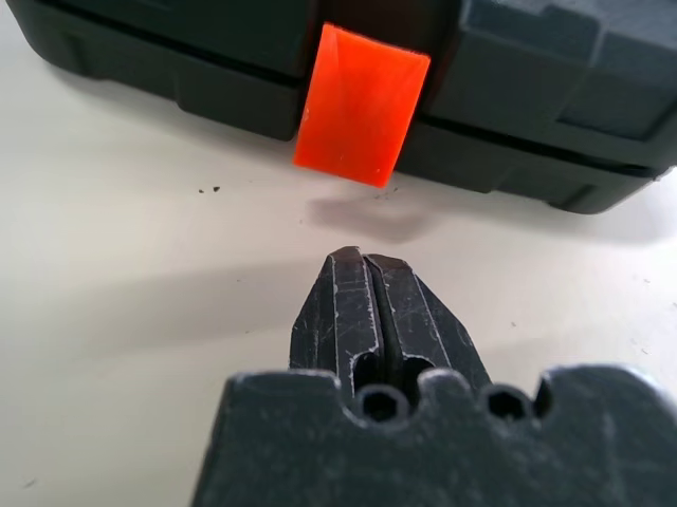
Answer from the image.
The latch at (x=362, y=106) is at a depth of 113 millimetres.
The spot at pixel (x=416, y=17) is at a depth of 108 millimetres.
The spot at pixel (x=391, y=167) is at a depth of 124 millimetres.
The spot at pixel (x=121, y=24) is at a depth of 116 millimetres.
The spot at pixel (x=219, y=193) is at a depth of 131 millimetres.
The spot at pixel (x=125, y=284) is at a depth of 109 millimetres.
